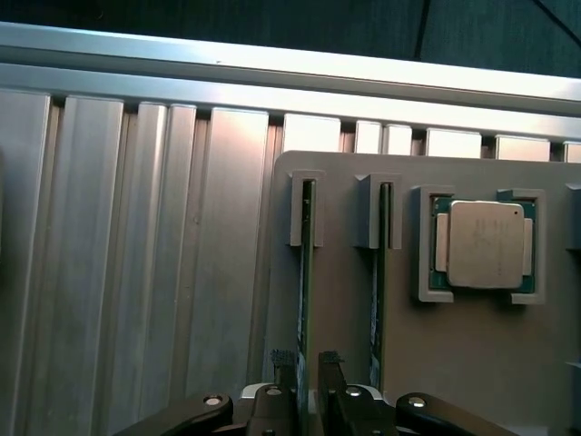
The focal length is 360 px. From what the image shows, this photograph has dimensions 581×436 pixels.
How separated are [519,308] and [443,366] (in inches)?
2.02

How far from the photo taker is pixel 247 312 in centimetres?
19.3

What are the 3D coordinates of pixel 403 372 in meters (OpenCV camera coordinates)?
(0.059, 0.078, 0.184)

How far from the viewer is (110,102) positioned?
0.197m

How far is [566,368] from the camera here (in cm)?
18.8

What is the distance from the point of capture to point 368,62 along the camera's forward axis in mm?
201

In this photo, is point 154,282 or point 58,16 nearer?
point 154,282

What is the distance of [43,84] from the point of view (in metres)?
0.195

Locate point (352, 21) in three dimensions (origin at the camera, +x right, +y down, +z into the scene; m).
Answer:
(0.188, -0.600, 1.059)

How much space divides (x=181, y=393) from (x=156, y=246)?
0.080 meters

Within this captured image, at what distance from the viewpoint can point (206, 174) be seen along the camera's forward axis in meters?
0.197

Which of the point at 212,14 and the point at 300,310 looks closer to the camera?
the point at 300,310

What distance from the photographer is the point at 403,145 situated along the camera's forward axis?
0.656 ft

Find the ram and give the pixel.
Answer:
(307, 272)

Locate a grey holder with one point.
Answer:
[346,309]

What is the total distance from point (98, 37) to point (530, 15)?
1.350 meters

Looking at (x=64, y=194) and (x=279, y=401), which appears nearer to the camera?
(x=279, y=401)

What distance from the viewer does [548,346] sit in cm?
18.8

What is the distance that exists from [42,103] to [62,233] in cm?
7.3
